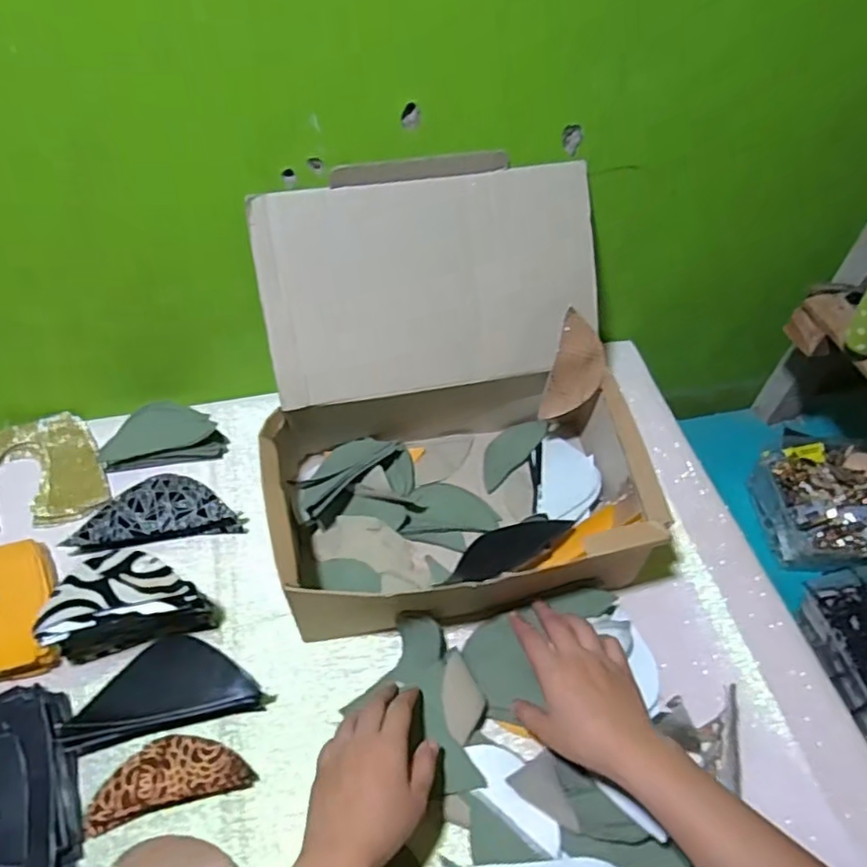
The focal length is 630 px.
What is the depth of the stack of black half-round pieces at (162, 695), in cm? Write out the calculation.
Endpoints: (59, 736), (258, 684)
True span ≈ 16.8 cm
Apparent span = √((258 − 59)² + (736 − 684)²) = 206 px
Distance = focal length × true span ÷ apparent span = 630 × 16.8 ÷ 206 = 51.4 cm
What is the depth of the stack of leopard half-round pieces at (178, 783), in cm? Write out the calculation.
Endpoints: (84, 830), (256, 774)
True span ≈ 14.0 cm
Apparent span = √((256 − 84)² + (830 − 774)²) = 181 px
Distance = focal length × true span ÷ apparent span = 630 × 14.0 ÷ 181 = 48.7 cm
